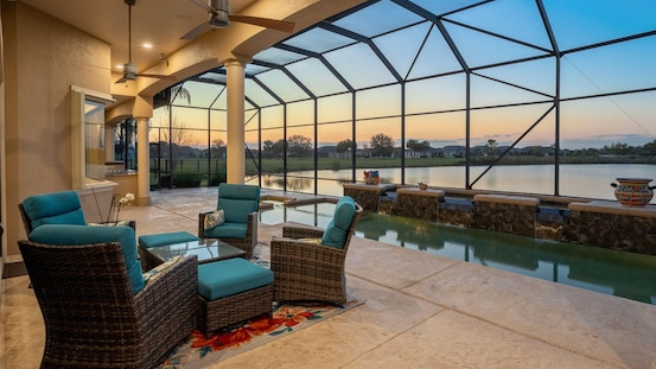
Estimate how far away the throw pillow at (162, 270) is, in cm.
242.4
